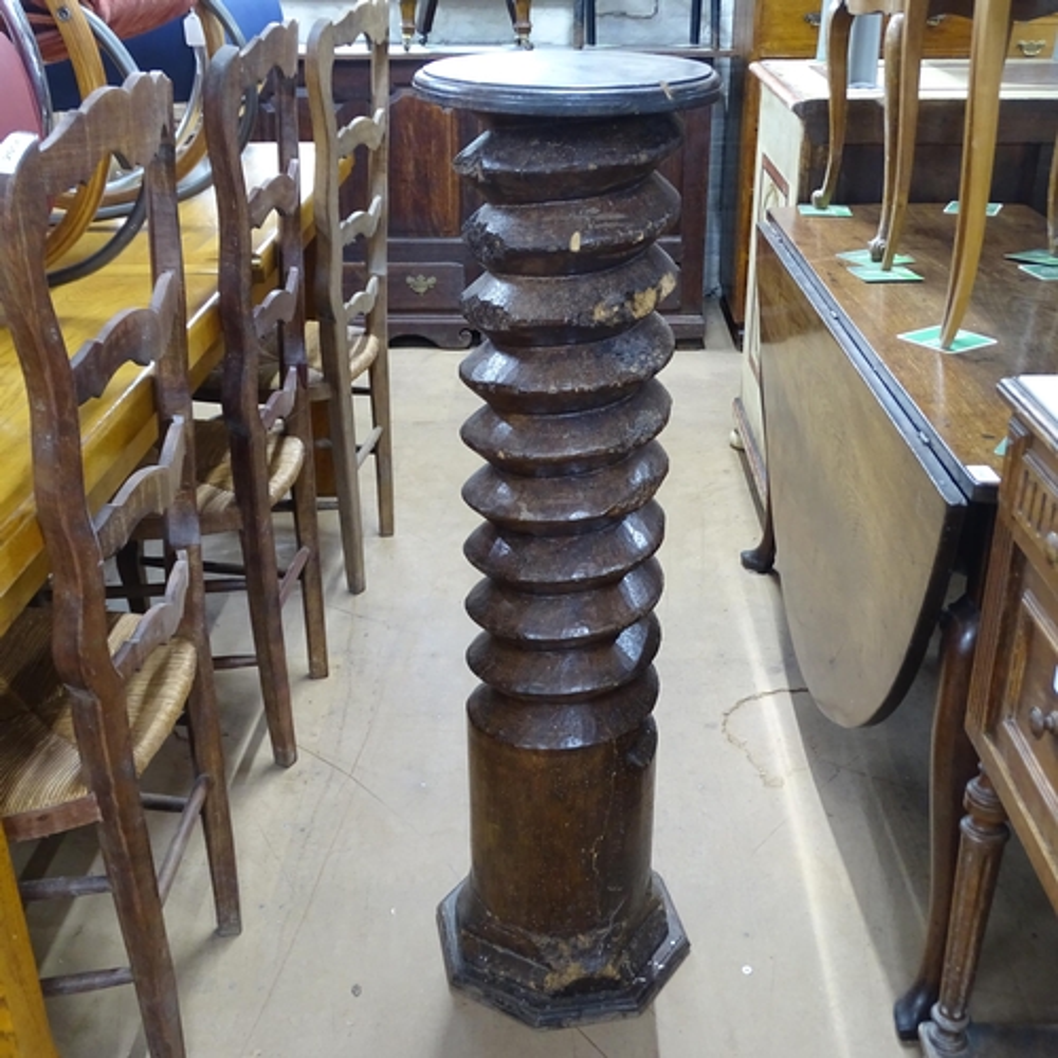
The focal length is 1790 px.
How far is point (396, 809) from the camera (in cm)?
234.5
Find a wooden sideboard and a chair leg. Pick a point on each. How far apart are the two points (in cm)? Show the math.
Wooden sideboard: pixel (453, 206), depth ≈ 401.1 cm
Chair leg: pixel (214, 769), depth ≈ 203.0 cm
Difference across the image ≈ 101.5 cm
Depth difference = 401.1 − 203.0 = 198.1 cm
Distance = √(difference across the image² + depth difference²) = √(101.5² + 198.1²) = 222.6 cm
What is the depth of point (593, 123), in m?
1.64
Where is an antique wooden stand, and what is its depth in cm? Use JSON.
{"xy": [568, 525], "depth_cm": 177.2}
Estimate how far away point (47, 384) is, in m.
1.56
